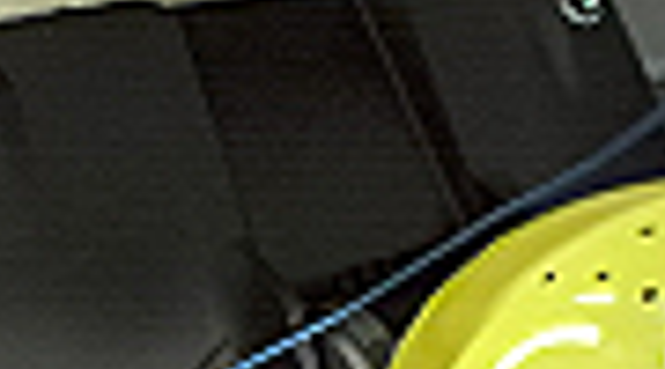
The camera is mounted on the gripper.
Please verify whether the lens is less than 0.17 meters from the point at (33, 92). nope
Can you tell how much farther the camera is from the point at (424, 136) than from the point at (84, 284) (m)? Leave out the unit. 0.166
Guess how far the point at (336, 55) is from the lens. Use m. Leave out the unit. 0.571
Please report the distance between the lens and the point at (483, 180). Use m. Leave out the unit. 0.552
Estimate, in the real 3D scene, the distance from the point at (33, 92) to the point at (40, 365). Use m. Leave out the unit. 0.176
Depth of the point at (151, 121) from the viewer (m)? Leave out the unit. 0.443
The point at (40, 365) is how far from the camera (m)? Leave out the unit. 0.384
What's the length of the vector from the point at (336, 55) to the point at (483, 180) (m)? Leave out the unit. 0.158
